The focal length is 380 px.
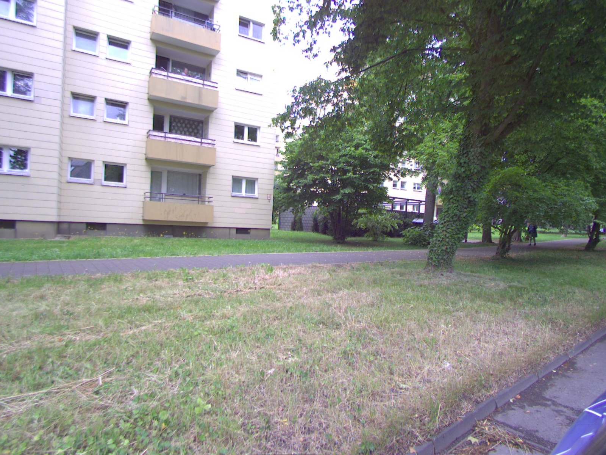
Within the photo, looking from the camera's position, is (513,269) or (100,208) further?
(100,208)

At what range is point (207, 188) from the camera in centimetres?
1828

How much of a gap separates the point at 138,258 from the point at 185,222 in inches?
333

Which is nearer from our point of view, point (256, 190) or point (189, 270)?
point (189, 270)

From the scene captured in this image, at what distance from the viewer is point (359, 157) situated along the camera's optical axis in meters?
16.6

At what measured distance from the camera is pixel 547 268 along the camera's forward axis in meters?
11.3

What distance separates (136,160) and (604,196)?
1753 cm

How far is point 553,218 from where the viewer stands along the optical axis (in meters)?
10.5

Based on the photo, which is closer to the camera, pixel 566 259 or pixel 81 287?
pixel 81 287

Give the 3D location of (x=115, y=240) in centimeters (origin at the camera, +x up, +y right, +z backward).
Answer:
(-47, -703, -1392)

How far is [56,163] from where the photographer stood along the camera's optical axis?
45.5 feet

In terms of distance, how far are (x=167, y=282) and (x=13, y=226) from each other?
36.0 ft

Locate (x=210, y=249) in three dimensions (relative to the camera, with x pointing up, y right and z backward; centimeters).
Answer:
(-71, -312, -1254)

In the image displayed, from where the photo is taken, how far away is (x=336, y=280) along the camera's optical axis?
688 centimetres

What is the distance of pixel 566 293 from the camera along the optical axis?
7.19 m

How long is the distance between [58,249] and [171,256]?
11.1ft

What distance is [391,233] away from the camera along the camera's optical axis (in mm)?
26822

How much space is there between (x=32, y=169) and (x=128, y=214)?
3.99 meters

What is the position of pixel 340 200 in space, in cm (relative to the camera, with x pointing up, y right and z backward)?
(134, 192, -1944)

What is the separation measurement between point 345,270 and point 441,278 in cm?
232

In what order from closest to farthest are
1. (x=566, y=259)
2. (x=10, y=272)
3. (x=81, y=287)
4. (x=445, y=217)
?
1. (x=81, y=287)
2. (x=10, y=272)
3. (x=445, y=217)
4. (x=566, y=259)

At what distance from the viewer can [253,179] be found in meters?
20.1

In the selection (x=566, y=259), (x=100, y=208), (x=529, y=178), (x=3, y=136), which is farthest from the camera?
(x=100, y=208)
